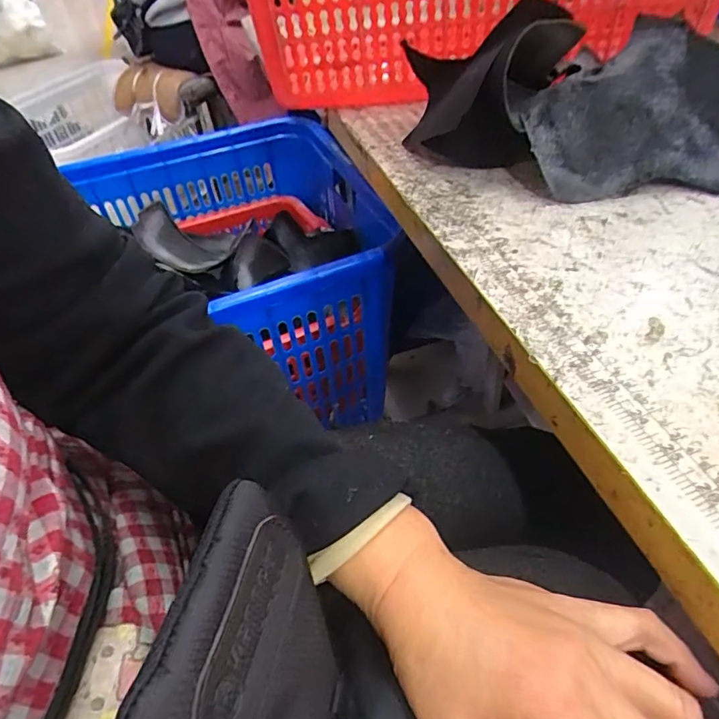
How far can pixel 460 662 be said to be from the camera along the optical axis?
20.7 cm

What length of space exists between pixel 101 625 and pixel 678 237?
459mm

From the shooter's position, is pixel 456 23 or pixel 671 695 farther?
pixel 456 23

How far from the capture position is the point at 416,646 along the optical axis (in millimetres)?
218

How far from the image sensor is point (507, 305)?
0.363m

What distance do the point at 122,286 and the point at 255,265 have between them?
529 millimetres

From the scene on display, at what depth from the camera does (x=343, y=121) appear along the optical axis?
24.69 inches

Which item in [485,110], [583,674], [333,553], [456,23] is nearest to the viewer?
[583,674]

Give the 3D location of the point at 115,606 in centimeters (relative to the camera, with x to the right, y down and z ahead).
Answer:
(-12.0, 12.1, 25.7)

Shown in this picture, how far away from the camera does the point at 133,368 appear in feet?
0.858

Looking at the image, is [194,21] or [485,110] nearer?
[485,110]

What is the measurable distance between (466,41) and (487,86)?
8.87 inches

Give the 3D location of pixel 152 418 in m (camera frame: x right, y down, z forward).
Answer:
(-0.103, 0.029, 0.260)

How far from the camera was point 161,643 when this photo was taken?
0.145 meters

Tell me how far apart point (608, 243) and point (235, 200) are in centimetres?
76.3

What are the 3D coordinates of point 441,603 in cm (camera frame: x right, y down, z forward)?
(3.6, 10.8, 22.6)

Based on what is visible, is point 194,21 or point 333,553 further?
point 194,21

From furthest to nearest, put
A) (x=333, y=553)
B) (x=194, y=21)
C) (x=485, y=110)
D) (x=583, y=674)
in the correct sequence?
(x=194, y=21), (x=485, y=110), (x=333, y=553), (x=583, y=674)

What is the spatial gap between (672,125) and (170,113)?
1373 mm

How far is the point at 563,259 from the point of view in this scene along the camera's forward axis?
393 millimetres

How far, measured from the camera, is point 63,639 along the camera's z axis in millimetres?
225

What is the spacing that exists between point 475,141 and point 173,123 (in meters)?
1.281

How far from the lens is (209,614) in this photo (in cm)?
15.7
